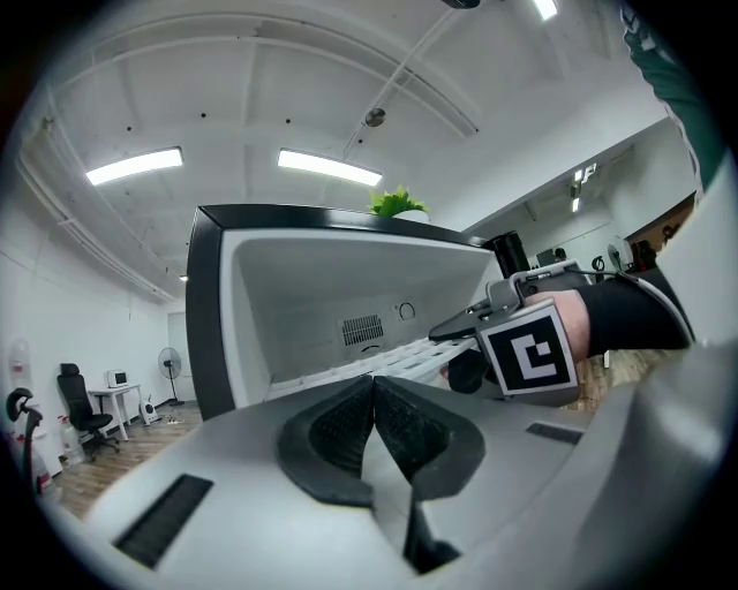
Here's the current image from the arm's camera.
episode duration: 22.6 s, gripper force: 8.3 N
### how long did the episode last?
22.6 s

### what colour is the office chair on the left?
the office chair is black.

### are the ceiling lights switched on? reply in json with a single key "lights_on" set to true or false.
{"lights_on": true}

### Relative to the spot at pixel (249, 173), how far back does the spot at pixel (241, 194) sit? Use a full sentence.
Measured from the camera, the spot at pixel (241, 194) sits behind the spot at pixel (249, 173) by 306 mm.

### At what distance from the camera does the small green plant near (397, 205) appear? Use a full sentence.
The estimated depth of the small green plant near (397, 205) from the camera is 317 mm.

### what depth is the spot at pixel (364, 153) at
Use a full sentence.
From the viewpoint of this photo, the spot at pixel (364, 153) is 2283 mm away.

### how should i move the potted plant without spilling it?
hold the pot, keep it upright

